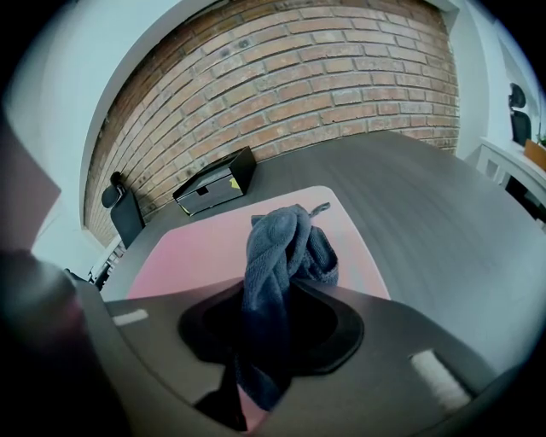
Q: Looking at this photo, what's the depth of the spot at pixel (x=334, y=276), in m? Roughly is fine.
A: approx. 0.10 m
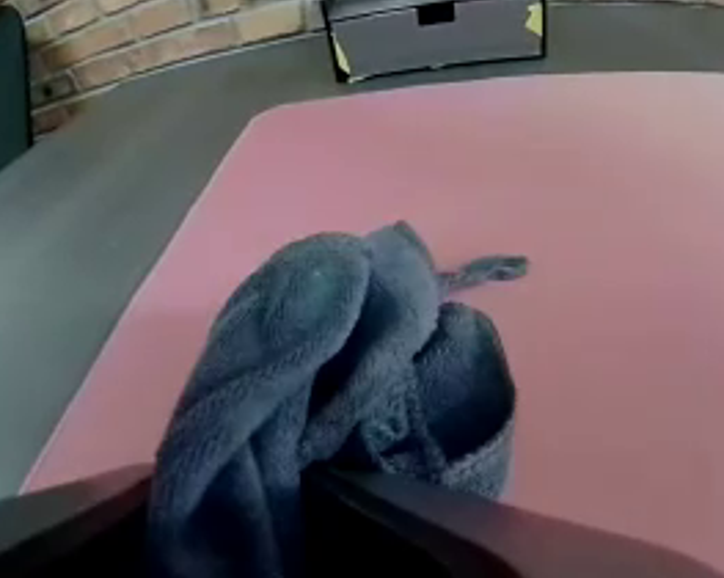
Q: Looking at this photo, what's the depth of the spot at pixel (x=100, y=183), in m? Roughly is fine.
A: approx. 0.30 m
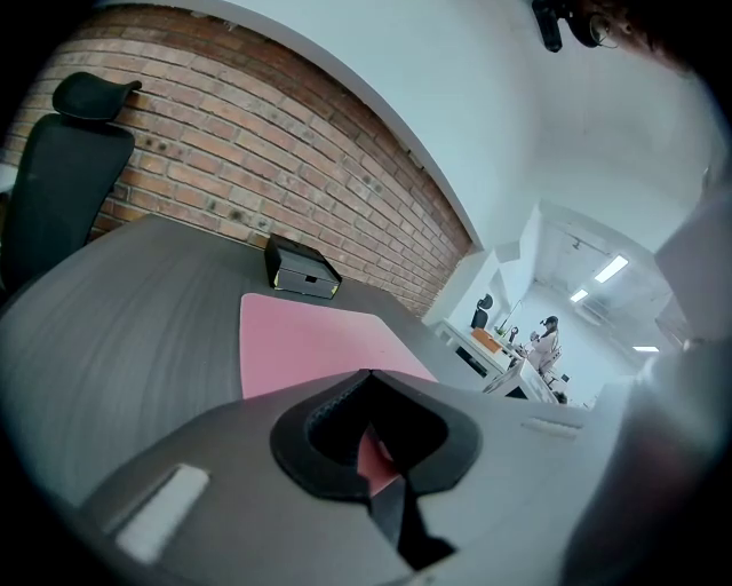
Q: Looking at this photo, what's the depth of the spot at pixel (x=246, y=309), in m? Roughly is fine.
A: approx. 0.29 m
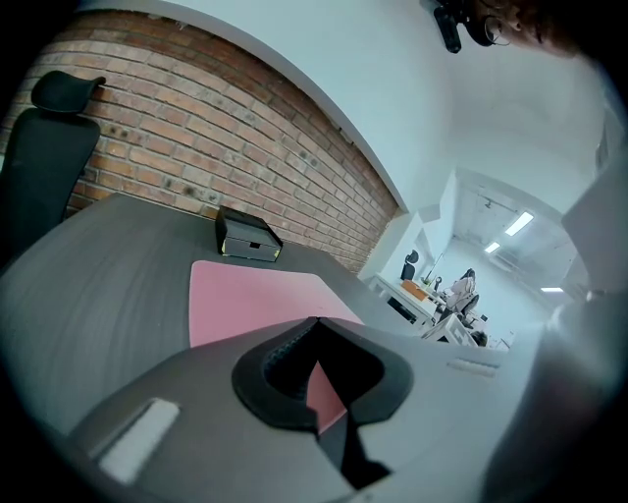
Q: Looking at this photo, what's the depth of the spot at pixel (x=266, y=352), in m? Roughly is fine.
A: approx. 0.06 m
